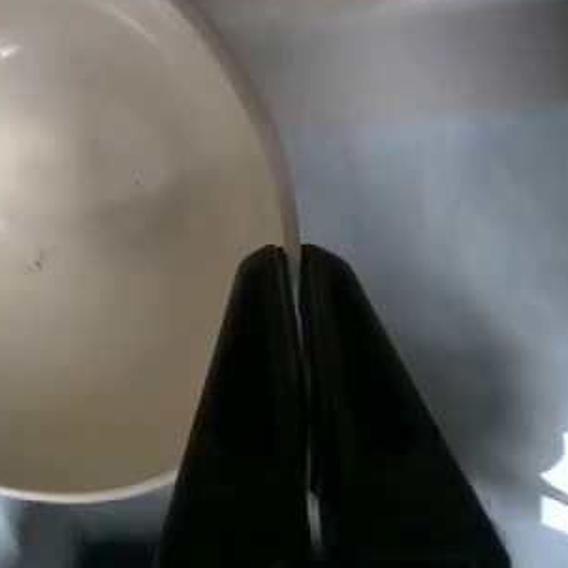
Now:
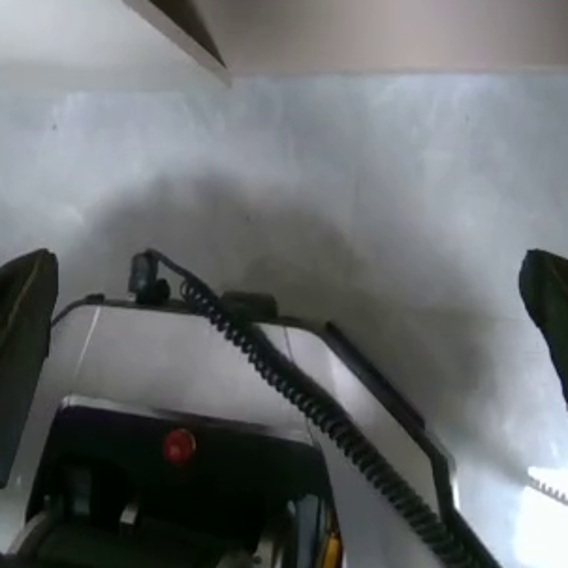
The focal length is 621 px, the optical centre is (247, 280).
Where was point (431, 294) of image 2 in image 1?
[450, 339]
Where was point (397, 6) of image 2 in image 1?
[380, 55]
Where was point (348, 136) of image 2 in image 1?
[342, 183]
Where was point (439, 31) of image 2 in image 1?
[427, 75]
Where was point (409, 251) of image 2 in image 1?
[421, 296]
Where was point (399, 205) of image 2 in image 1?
[405, 250]
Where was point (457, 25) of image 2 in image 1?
[447, 67]
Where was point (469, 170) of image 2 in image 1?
[473, 206]
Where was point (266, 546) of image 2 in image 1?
out of view
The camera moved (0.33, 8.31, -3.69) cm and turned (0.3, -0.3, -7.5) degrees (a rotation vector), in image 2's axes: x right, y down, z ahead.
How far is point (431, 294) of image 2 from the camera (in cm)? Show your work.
In image 1: (450, 339)
Lens distortion: small
Corrected for the turn = (450, 339) rotated by (-0.3, 0.3, 7.5) degrees = (444, 369)
Disparity in y = 369 - 294 = 75 px
Pixels from centre = 369 - 280 = 89 px
Depth = (focal length · move down - pixels from centre · move ahead) / disparity = (621 · 8.31 - 89 · (-3.69)) / 75 = (5160.51 - (-328.41)) / 75 = 5488.92 / 75 = 73.2 cm
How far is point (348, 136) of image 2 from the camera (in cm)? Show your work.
In image 1: (342, 183)
Lens distortion: small
Corrected for the turn = (342, 183) rotated by (-0.3, 0.3, 7.5) degrees = (357, 200)
Disparity in y = 200 - 136 = 64 px
Pixels from centre = 200 - 280 = -80 px
Depth = (focal length · move down - pixels from centre · move ahead) / disparity = (621 · 8.31 - (-80) · (-3.69)) / 64 = (5160.51 - 295.2) / 64 = 4865.31 / 64 = 76.0 cm
